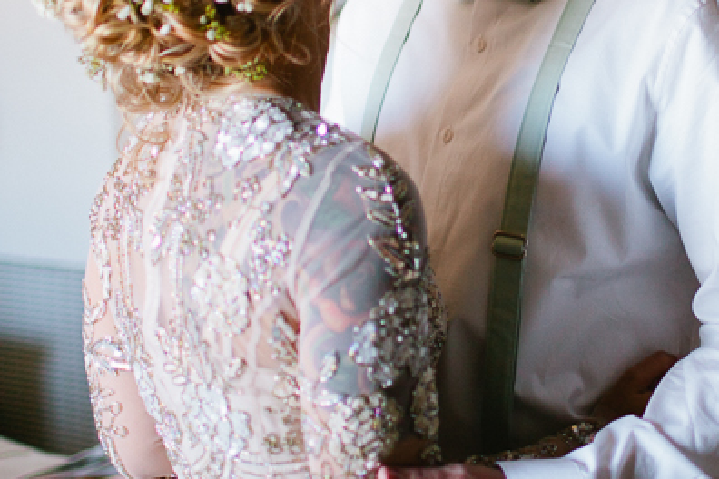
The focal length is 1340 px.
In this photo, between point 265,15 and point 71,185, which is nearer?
point 265,15

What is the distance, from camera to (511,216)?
1344 mm

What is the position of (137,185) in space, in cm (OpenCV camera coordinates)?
(-19, -5, 120)

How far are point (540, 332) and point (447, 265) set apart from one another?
13 cm

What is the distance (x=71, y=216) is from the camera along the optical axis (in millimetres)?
3988

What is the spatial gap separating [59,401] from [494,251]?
295 cm

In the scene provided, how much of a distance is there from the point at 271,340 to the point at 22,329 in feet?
10.5

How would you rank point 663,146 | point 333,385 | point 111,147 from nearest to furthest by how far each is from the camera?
1. point 333,385
2. point 663,146
3. point 111,147

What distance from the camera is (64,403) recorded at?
4065 millimetres

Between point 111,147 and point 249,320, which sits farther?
point 111,147

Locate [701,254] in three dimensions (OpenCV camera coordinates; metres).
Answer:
(0.33, 0.02, 1.28)

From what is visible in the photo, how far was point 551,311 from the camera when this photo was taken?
135cm

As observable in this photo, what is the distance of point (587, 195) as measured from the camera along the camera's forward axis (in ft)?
4.48

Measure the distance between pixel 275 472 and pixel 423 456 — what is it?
0.43 feet

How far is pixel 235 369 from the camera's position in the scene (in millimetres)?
1125

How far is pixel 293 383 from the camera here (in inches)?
44.1

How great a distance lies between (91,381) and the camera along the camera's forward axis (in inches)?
54.0

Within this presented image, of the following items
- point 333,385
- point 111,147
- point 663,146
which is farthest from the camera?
point 111,147

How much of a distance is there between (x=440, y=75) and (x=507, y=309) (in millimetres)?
319

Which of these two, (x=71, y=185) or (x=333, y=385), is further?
(x=71, y=185)

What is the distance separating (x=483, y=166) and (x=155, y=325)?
0.41 meters

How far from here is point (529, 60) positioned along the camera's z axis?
1.43 metres

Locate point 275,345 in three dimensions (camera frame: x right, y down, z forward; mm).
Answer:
(-67, 85, 1105)
